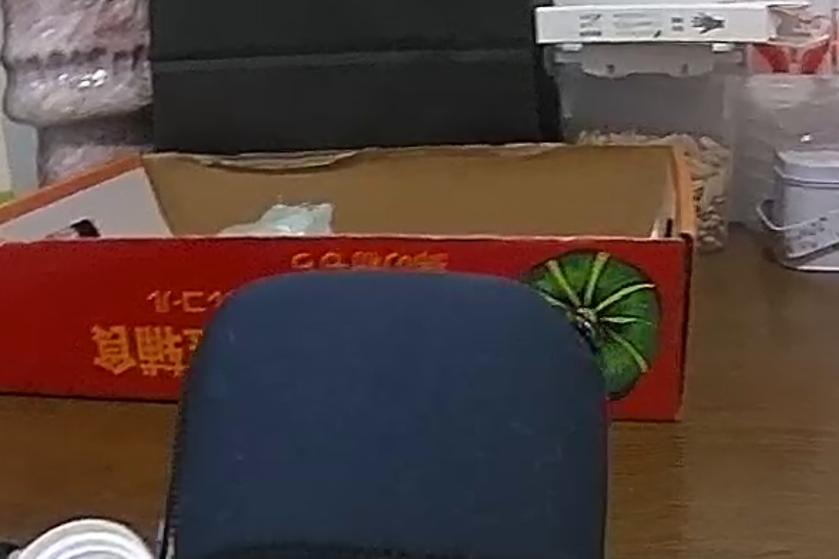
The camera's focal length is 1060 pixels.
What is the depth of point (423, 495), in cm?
13.3
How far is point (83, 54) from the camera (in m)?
0.670
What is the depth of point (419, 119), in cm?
63.3
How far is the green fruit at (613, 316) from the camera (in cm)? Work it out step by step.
True span ≈ 5.2 cm
Endpoints: (568, 253), (650, 366)
Apparent span = √((650 - 568)² + (366 - 253)²) = 140 px
Depth = focal length × true span / apparent span = 1060 × 5.2 / 140 = 39.4 cm
